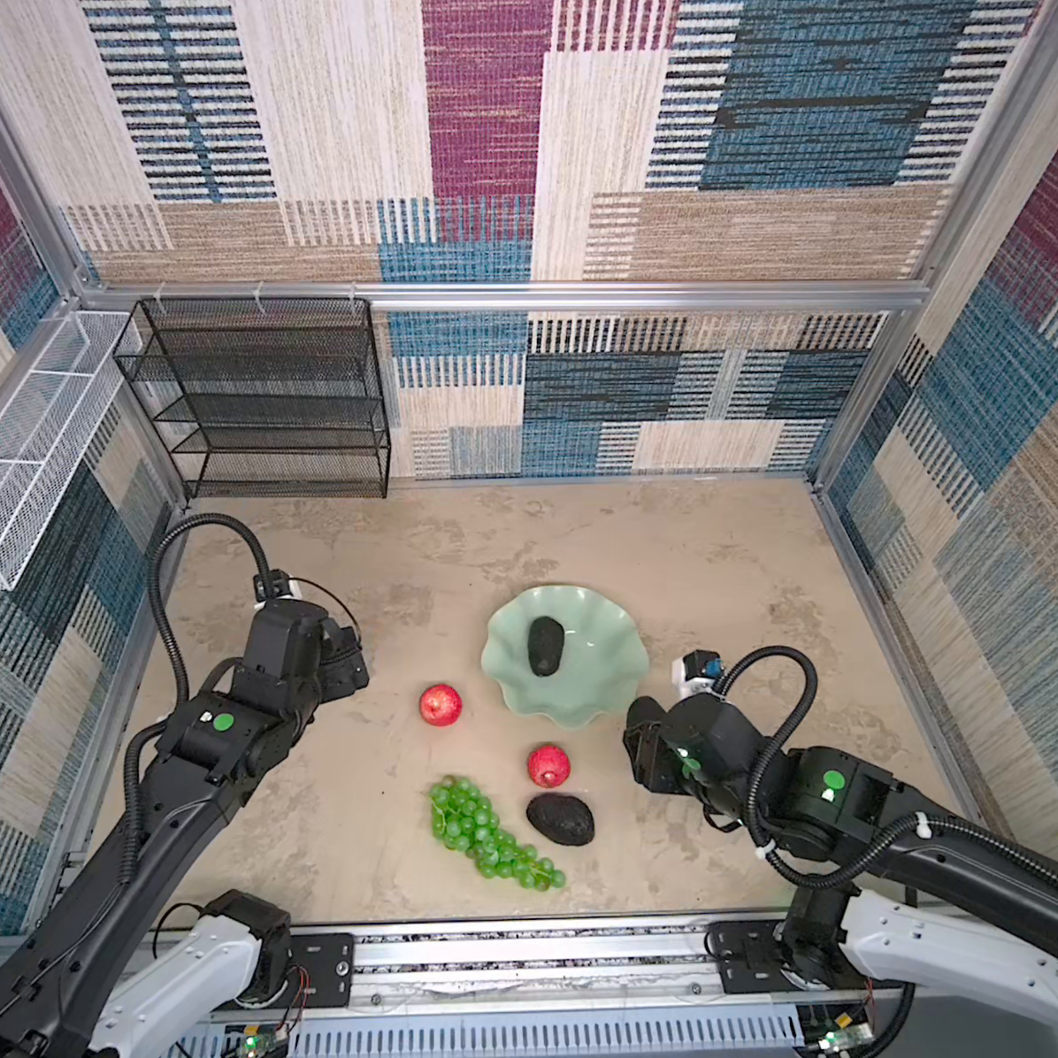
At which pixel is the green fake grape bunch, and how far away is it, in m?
(463, 820), 0.811 m
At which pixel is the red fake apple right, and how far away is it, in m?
(549, 766), 0.844 m
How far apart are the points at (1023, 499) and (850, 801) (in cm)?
53.9
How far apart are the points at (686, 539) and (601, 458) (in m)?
0.219
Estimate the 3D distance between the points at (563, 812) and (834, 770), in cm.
35.8
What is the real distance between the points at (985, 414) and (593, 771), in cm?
68.8
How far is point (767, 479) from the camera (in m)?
1.276
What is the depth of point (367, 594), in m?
1.078
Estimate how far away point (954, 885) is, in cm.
48.1
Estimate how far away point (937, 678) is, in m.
0.985
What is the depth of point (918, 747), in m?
0.917
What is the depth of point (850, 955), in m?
0.625
